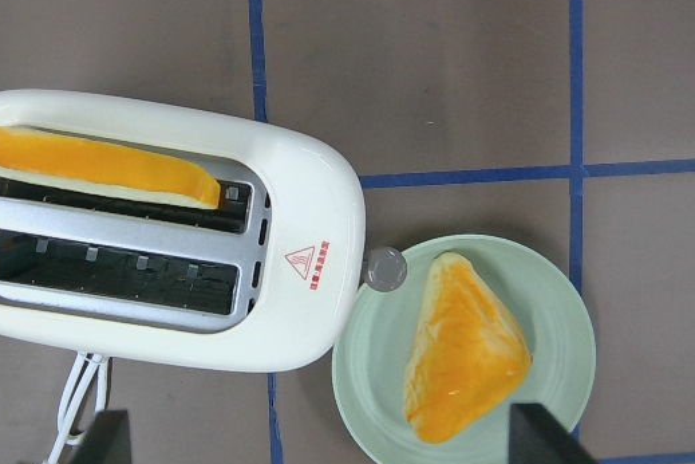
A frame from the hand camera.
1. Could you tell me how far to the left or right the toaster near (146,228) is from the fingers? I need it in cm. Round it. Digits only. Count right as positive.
-7
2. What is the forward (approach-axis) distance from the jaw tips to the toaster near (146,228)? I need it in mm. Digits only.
155
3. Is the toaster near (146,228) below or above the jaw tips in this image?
above
